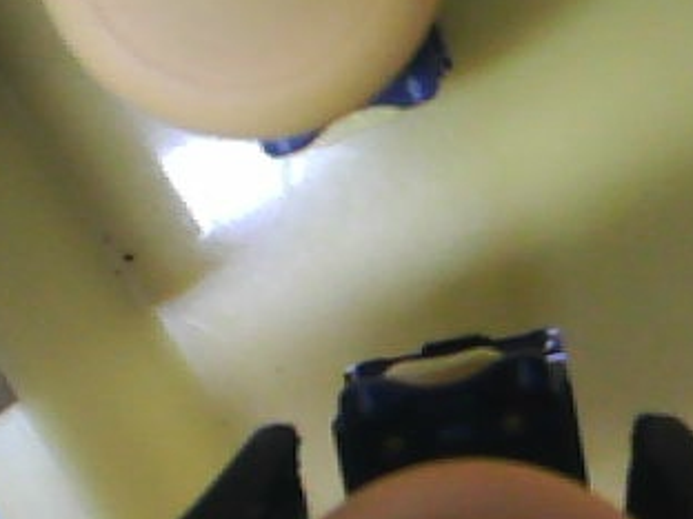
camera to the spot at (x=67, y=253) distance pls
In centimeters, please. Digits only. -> 18.0
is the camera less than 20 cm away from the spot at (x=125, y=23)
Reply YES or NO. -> YES
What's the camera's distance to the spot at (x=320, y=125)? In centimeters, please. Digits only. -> 11.1
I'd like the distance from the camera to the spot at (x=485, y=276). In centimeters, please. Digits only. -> 18.5
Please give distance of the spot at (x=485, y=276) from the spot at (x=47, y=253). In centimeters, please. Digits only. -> 7.0
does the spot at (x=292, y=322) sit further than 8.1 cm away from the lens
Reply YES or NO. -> YES
